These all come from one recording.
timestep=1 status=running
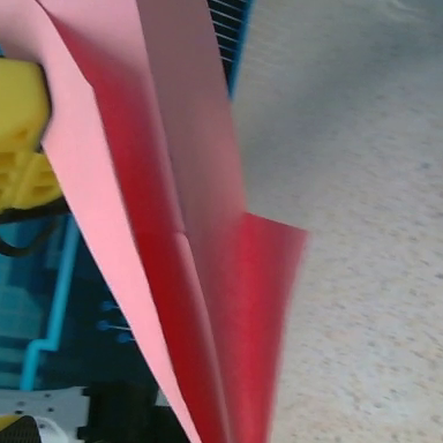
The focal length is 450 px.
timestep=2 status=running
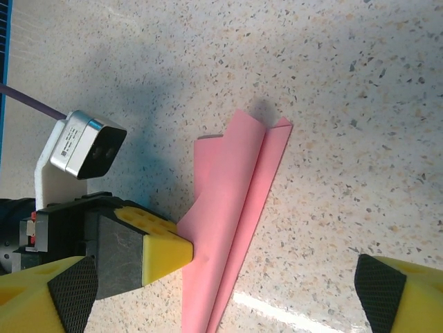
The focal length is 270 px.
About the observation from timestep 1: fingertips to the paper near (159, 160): left by 2.4 cm, then up by 4.8 cm, then forward by 4.1 cm
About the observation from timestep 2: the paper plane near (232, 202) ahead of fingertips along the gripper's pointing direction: 8.6 cm
